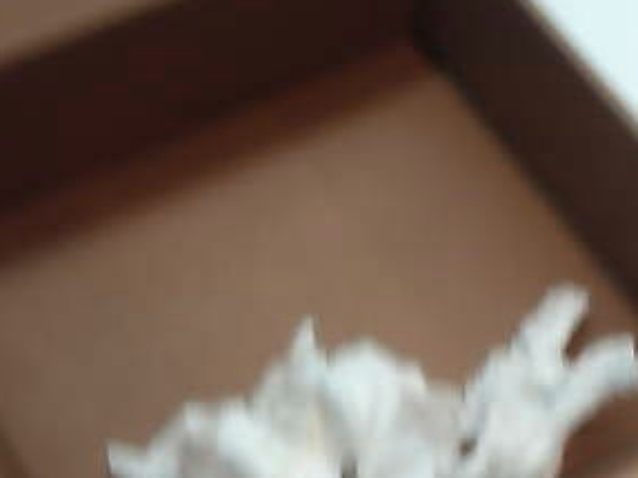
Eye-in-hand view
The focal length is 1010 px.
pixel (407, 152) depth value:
36.1 cm
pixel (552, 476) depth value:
27.9 cm
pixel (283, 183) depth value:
35.3 cm
